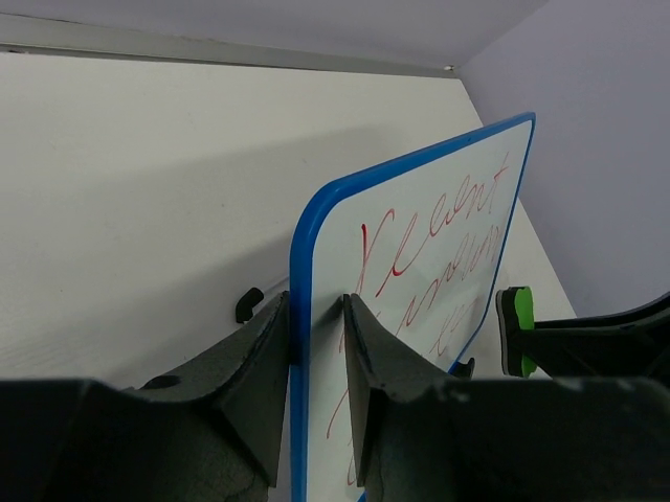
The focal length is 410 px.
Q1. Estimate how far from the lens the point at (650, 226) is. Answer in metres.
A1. 0.607 m from the camera.

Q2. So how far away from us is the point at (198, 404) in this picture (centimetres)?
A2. Around 5.2 cm.

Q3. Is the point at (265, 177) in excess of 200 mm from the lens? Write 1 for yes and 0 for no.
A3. 1

